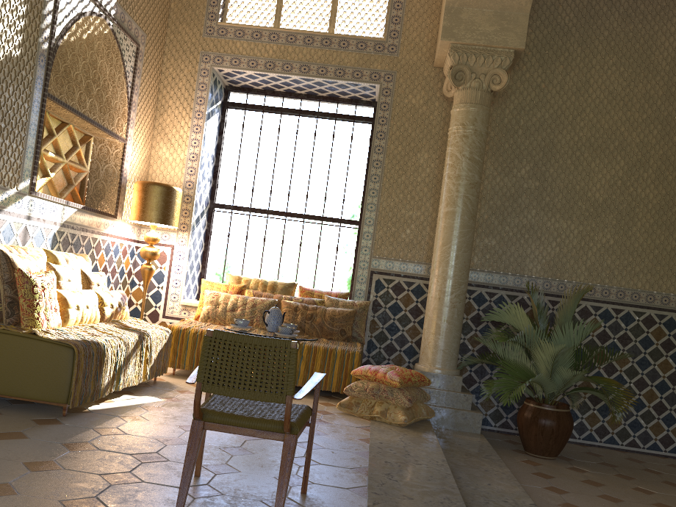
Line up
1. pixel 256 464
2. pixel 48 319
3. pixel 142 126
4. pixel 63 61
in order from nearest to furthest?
pixel 256 464, pixel 48 319, pixel 63 61, pixel 142 126

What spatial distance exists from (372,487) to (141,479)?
184 cm

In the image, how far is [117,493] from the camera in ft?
14.2

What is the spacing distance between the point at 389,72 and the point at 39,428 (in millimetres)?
7657

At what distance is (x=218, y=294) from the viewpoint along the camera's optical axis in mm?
10044

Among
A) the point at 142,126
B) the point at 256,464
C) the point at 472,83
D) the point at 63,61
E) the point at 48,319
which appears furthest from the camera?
the point at 142,126

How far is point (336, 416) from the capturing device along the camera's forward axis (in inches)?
314

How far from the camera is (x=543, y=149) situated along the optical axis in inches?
416

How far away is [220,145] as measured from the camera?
11.9 metres

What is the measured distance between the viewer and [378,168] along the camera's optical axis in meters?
10.7

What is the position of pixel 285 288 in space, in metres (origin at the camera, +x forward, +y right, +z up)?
(10.43, -0.85, -0.56)

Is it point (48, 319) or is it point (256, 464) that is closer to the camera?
point (256, 464)

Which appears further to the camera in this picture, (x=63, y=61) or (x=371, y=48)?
(x=371, y=48)

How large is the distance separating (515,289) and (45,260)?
6919 mm

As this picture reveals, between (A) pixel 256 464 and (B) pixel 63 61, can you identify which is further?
(B) pixel 63 61

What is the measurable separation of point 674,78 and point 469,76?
3.45m

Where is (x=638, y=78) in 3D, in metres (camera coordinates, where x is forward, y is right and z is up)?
(10.55, 4.74, 2.76)

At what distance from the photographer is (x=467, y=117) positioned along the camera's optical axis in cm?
974

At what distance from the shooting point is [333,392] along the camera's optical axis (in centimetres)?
920

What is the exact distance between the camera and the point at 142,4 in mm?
9927

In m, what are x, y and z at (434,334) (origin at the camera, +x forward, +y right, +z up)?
(9.59, 1.43, -1.20)

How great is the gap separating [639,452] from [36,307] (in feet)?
29.5

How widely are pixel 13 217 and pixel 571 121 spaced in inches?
325
